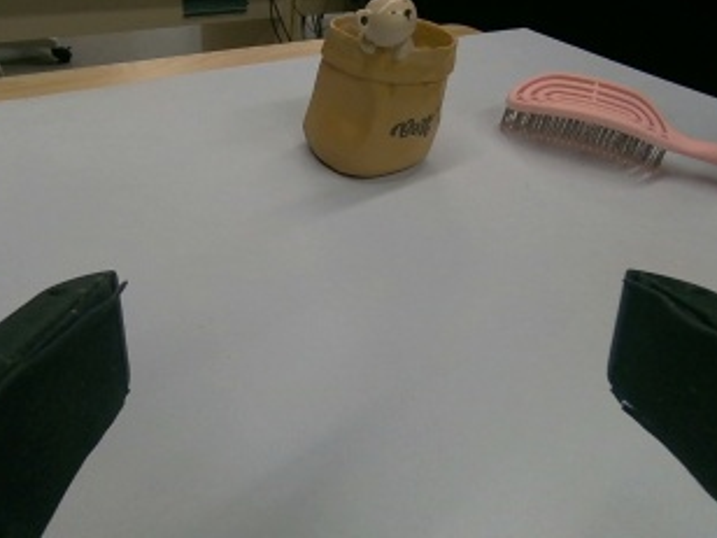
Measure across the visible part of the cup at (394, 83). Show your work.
Physical size ≈ 7.5 cm
Opposite edges: (319, 64), (443, 96)
Size in the image = sqrt((443 - 319)^2 + (96 - 64)^2) = 128 px
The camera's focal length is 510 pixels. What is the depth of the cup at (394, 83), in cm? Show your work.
Depth = focal length * physical size / size in the image = 510 * 7.5 / 128 = 29.9 cm
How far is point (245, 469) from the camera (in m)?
0.16
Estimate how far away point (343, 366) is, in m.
0.20
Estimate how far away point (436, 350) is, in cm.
20.9
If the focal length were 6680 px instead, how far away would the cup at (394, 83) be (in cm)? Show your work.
Depth = focal length * physical size / size in the image = 6680 * 7.5 / 128 = 391.4 cm
